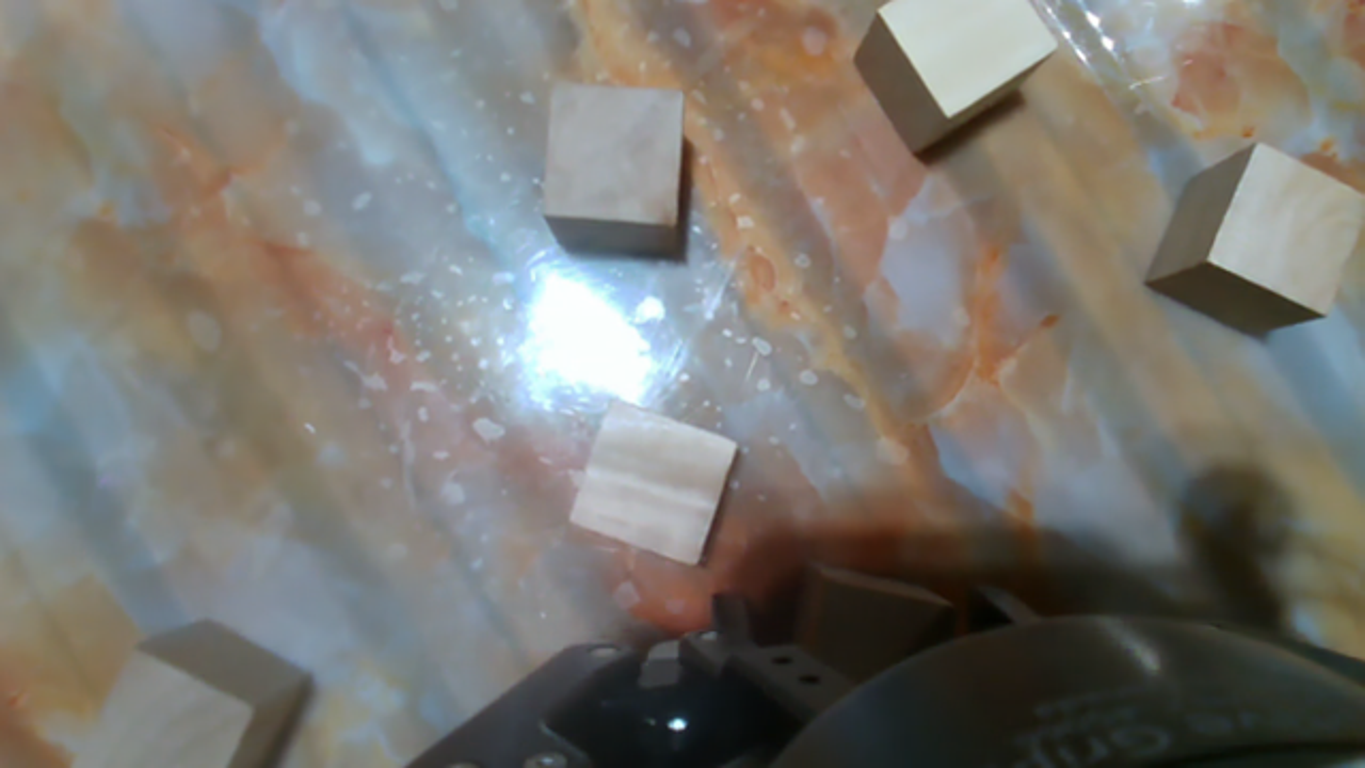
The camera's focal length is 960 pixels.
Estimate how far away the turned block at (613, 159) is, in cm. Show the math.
Actual size ≈ 3.9 cm
Endpoints: (610, 251), (617, 87)
Size in the image = √((617 − 610)² + (251 − 87)²) = 164 px
Distance from the camera = focal length × actual size / size in the image = 960 × 3.9 / 164 = 22.8 cm
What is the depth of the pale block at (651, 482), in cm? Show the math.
Actual size ≈ 3.0 cm
Endpoints: (588, 461), (718, 505)
Size in the image = √((718 − 588)² + (505 − 461)²) = 137 px
Distance from the camera = focal length × actual size / size in the image = 960 × 3.0 / 137 = 21.0 cm
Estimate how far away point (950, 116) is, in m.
0.213
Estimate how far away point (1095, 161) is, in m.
0.245
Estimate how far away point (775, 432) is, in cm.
23.9
